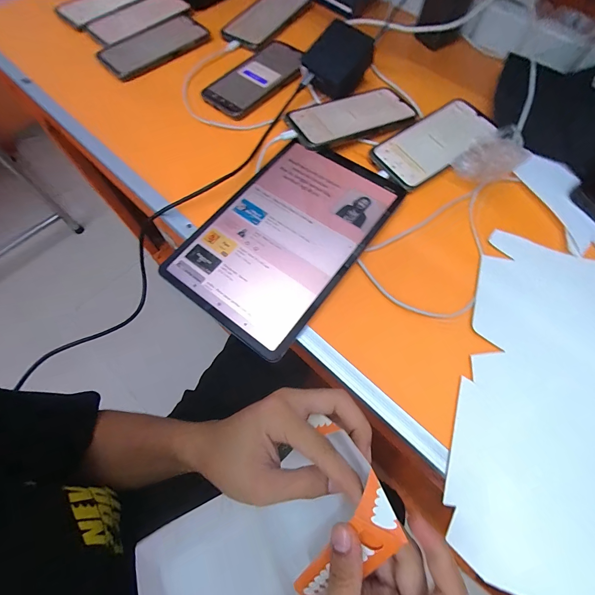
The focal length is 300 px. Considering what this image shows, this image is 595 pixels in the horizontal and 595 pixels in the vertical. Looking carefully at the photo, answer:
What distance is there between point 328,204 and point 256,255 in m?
0.105

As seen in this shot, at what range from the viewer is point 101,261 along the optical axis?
4.869ft

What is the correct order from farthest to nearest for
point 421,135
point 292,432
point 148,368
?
point 148,368 > point 421,135 > point 292,432

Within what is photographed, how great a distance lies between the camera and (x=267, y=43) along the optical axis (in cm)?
49.3

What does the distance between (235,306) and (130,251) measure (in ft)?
4.697

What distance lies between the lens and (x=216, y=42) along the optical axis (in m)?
0.510

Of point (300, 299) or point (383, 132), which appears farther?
point (383, 132)

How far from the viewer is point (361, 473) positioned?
19.3 centimetres

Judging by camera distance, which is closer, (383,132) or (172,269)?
(172,269)

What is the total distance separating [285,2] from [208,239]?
0.531 m

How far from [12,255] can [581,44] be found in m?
1.942

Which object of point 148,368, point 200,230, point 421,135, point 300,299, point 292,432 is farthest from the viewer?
point 148,368

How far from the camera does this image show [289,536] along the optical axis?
0.954ft

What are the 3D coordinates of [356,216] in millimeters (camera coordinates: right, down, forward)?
(67, -92, 342)

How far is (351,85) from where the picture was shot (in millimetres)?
437

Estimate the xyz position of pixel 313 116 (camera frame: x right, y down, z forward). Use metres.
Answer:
(0.020, -0.239, 0.398)

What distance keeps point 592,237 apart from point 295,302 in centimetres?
35.3

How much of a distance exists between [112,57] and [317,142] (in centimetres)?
43.9

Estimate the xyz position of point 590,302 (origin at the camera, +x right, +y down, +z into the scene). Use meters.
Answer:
(0.306, 0.005, 0.316)

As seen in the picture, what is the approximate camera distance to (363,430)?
0.709 ft

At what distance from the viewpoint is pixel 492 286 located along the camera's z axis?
1.071 ft

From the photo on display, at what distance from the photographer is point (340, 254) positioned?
1.056ft

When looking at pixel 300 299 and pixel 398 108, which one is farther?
pixel 398 108
